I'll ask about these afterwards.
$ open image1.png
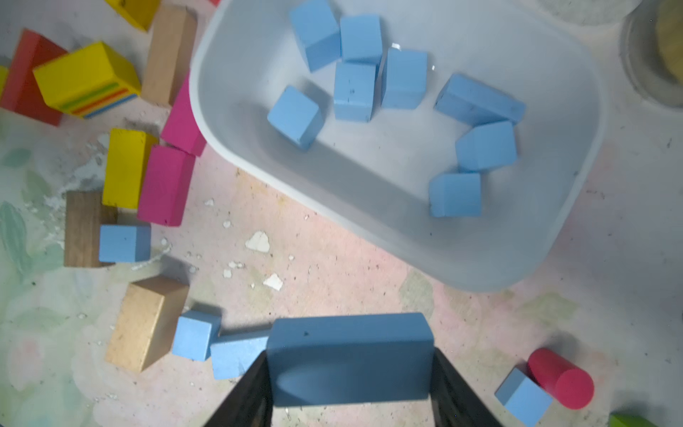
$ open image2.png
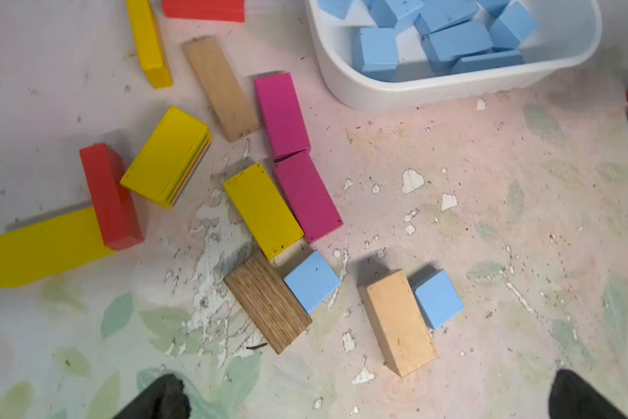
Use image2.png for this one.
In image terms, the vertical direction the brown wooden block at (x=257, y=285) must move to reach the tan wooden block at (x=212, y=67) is up.
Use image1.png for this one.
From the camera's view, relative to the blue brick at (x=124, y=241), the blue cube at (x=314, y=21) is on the right.
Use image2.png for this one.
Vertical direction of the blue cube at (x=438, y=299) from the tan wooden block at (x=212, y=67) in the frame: down
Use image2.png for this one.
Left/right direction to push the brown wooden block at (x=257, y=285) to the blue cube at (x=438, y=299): right.
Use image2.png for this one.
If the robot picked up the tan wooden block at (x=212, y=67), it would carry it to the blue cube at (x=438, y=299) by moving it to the right in the frame.
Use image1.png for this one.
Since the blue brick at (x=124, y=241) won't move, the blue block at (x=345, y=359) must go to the left in the image to meet it.
